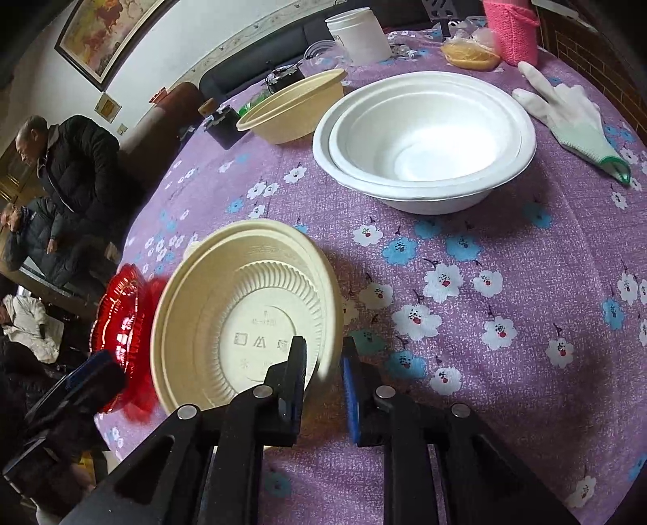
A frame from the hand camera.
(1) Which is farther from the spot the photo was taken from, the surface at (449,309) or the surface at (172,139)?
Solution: The surface at (172,139) is more distant.
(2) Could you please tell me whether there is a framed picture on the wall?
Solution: Yes, there is.
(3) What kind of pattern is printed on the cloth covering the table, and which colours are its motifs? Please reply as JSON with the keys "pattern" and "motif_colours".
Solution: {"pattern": "floral", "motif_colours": ["white", "blue"]}
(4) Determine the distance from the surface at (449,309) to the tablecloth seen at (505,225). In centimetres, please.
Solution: 6.9 cm
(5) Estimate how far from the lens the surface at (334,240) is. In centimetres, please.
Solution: Maybe 18.0 cm.
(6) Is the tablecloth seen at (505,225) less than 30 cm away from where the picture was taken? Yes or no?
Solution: yes
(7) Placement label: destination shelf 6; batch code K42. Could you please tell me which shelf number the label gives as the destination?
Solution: The label gives shelf 6 as the destination.
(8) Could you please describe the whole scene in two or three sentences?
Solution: A table covered with a purple floral cloth holds several bowls, a work glove and assorted containers, with dark gripper jaws reaching in from the bottom edge. The photo is turned on its side, and people in dark jackets can be seen in the background on the left. A framed picture hangs on the pale wall behind them.
